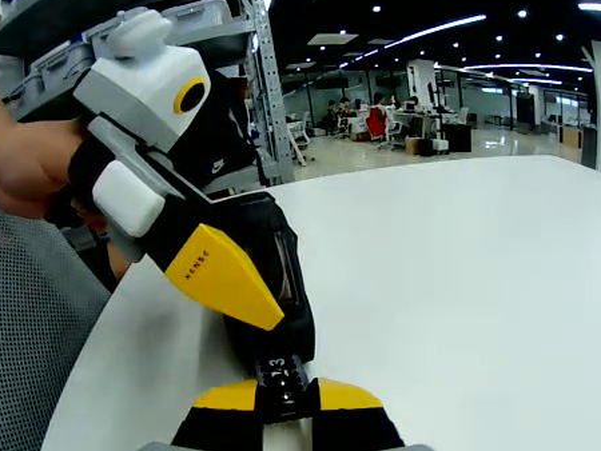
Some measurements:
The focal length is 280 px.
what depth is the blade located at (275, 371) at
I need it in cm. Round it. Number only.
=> 12
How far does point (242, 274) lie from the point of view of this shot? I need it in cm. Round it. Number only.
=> 12
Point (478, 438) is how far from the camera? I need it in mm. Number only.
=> 82
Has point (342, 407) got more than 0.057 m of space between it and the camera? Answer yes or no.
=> yes
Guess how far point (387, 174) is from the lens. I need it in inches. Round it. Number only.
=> 20
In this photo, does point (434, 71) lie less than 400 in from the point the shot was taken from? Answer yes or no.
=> yes
